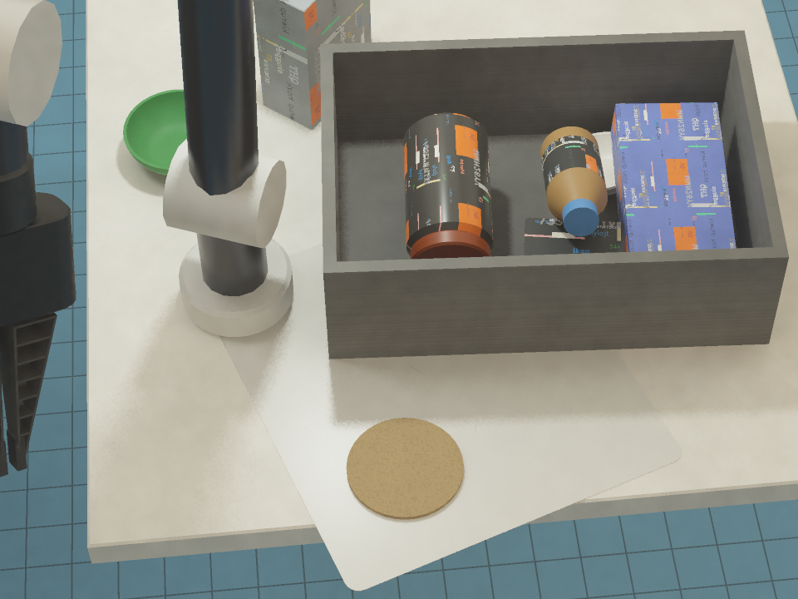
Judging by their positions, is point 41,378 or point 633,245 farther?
point 633,245

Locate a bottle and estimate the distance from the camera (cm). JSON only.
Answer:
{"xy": [573, 179], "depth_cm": 167.8}

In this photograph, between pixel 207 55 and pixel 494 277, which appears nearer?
pixel 207 55

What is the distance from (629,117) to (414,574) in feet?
2.534

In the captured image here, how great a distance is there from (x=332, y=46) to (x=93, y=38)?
30.1 centimetres

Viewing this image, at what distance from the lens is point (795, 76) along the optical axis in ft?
9.201

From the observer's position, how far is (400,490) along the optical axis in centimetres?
162.4

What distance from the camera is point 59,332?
8.353ft

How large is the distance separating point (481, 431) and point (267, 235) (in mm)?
242

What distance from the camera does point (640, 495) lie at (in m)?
1.624

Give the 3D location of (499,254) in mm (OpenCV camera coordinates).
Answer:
(90, -40, 1774)

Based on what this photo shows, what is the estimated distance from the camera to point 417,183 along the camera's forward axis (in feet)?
5.619

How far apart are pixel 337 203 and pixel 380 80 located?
13.7 cm

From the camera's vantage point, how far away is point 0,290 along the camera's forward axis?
1.218m

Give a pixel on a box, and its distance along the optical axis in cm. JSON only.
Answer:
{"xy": [671, 177], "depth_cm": 171.9}

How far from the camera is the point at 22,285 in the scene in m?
1.226

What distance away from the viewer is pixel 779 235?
1633 mm

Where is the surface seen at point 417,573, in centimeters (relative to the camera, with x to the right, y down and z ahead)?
(2.2, 32.1, 232.6)

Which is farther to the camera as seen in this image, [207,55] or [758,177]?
[758,177]
